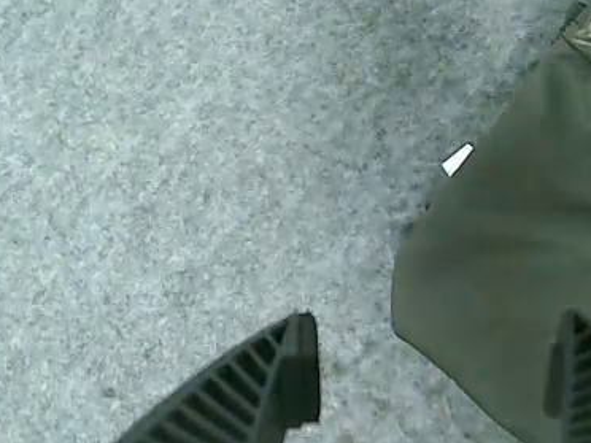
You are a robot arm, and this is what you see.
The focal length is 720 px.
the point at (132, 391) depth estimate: 34.4 centimeters.
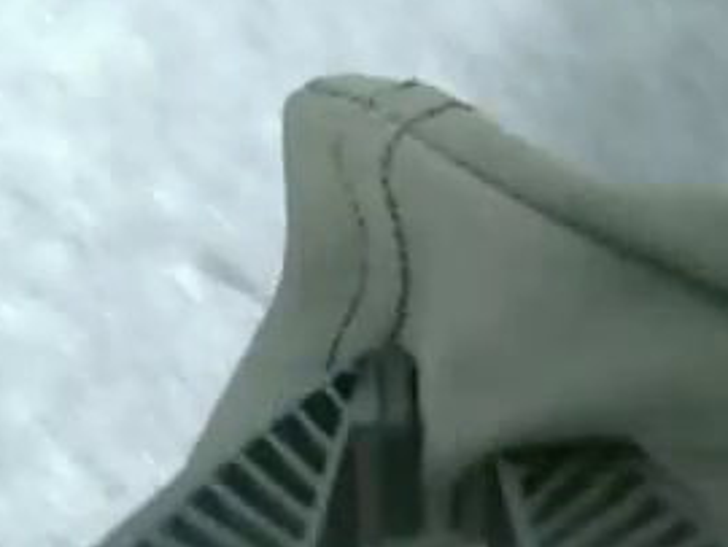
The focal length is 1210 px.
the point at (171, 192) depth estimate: 33.4 centimeters.
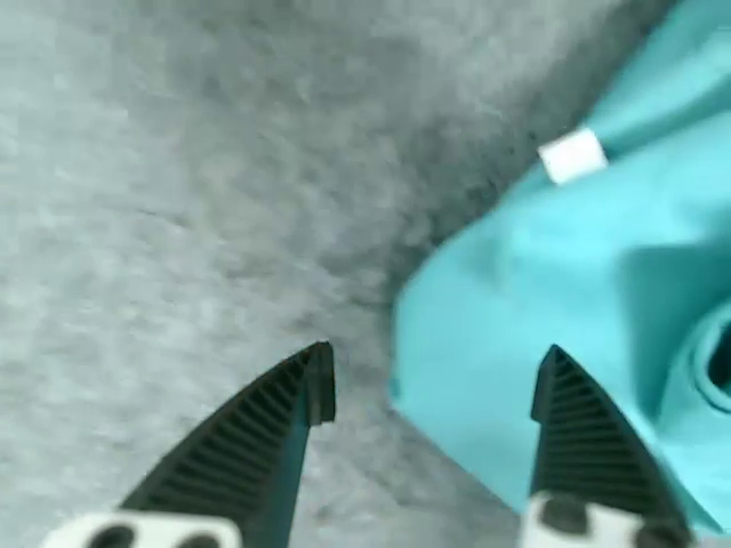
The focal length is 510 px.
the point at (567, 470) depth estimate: 9.0 centimeters.
